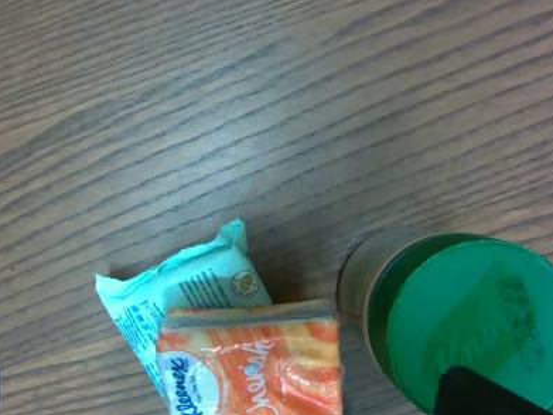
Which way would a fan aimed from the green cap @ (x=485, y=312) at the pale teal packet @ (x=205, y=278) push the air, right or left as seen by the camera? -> left
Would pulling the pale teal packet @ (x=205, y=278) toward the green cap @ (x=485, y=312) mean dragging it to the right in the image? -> yes
